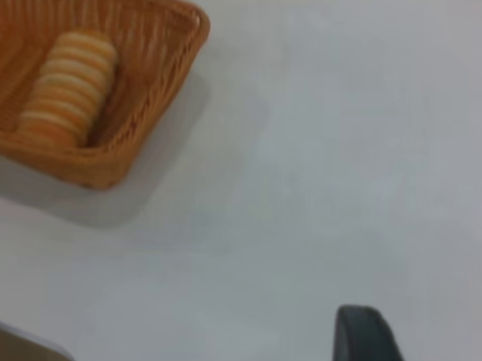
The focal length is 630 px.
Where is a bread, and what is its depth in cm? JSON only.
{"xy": [75, 81], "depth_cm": 55.2}
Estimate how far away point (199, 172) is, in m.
0.573
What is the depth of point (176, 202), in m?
0.555
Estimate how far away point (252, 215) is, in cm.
55.1
